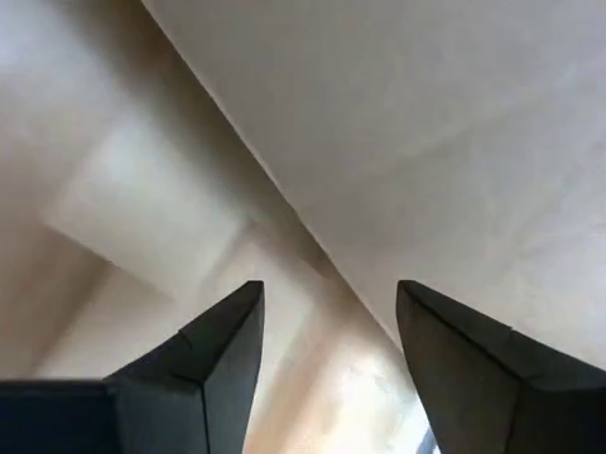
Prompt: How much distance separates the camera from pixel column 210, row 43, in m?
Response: 0.102

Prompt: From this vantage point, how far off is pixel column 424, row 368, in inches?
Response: 3.5

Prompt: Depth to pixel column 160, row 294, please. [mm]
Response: 107

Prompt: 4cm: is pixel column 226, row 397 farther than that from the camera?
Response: yep

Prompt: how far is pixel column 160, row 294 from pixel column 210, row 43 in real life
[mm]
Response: 65

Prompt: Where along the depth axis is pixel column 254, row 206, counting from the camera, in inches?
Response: 4.8

